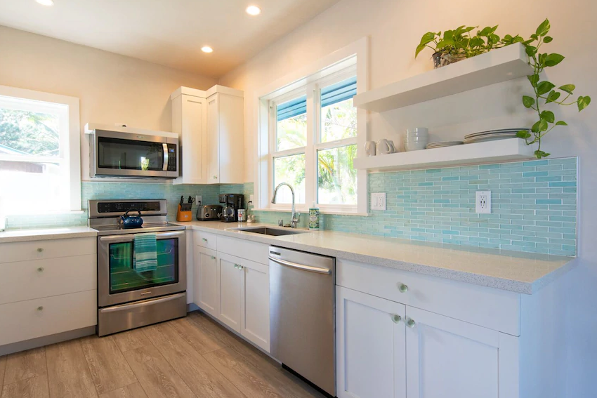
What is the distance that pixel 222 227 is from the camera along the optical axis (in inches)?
116

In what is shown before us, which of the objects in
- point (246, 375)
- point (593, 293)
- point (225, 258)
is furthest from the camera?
point (225, 258)

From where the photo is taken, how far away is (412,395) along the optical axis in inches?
52.9

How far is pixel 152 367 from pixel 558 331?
230 centimetres

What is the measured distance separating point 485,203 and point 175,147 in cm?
290

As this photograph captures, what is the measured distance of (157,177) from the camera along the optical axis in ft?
11.0

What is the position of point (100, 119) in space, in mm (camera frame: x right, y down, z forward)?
(-2002, -802, 3297)

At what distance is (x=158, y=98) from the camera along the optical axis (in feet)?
12.0

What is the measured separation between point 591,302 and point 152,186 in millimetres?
3622

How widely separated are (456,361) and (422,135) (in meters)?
1.12

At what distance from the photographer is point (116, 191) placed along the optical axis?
10.9 ft

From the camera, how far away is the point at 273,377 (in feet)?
6.69

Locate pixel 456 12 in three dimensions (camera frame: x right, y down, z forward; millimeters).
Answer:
(865, -1025, 1797)

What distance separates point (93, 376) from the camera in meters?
2.08

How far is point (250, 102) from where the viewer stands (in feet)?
11.4

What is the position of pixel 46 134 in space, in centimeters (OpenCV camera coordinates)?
(-237, -61, 307)

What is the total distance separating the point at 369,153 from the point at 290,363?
141 centimetres

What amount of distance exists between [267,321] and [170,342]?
3.03 ft

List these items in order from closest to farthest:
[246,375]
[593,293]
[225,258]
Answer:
[593,293] < [246,375] < [225,258]

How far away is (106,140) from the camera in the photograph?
3009mm

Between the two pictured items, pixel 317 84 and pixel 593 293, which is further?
pixel 317 84

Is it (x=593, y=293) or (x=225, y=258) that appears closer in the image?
(x=593, y=293)

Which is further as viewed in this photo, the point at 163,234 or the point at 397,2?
the point at 163,234
